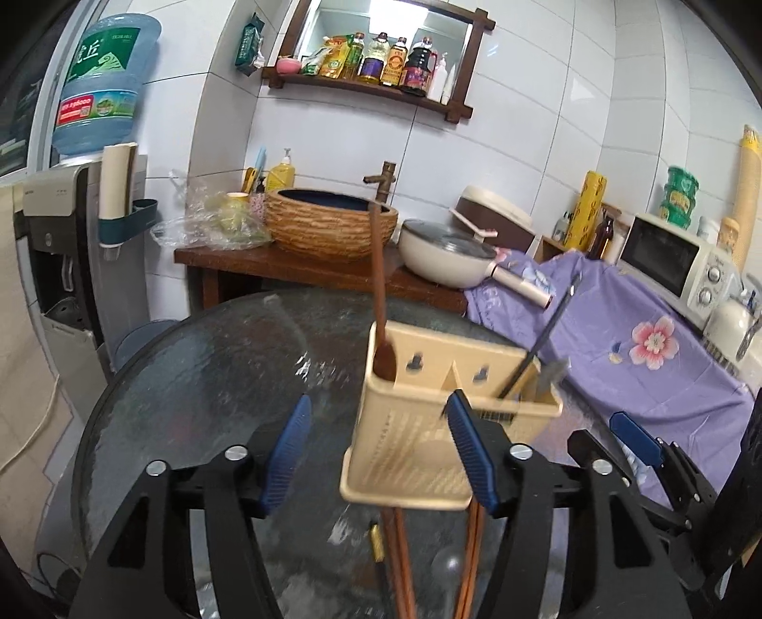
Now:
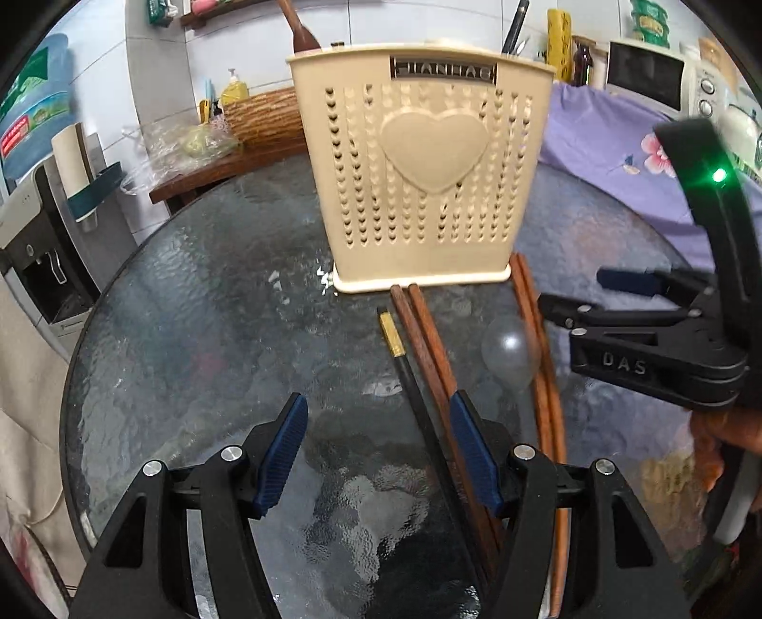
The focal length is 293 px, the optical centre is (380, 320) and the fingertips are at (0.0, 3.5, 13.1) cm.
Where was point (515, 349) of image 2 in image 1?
[453, 568]
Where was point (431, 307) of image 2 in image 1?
[406, 525]
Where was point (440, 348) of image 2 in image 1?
[406, 559]
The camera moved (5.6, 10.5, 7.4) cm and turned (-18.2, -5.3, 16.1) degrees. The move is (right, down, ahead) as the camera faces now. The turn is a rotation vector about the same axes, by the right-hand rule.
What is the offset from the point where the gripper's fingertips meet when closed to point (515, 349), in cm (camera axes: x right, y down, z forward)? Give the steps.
In image 1: (453, 568)
Lens distortion: too large to triangulate
Estimated depth ~ 14.9 cm
Right of the camera ~ 7.4 cm
Down from the camera ~ 1.6 cm
From the fingertips = (right, down, depth) - fingertips = (7.4, 1.6, 14.9) - (0.0, 3.5, 13.1) = (7.4, -1.9, 1.8) cm
Between the fingers? no
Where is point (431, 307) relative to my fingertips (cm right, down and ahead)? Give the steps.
In image 1: (406, 525)
Lens distortion: too large to triangulate
Estimated depth ~ 19.2 cm
Right of the camera = (x - centre x) * depth / focal length = (431 - 380) * 19.2 / 293 = 3.3 cm
Down from the camera = (y - centre y) * depth / focal length = (307 - 320) * 19.2 / 293 = -0.9 cm
From the fingertips = (right, down, depth) - fingertips = (3.3, -0.9, 19.2) - (0.0, 3.5, 13.1) = (3.3, -4.4, 6.1) cm
Between the fingers? no
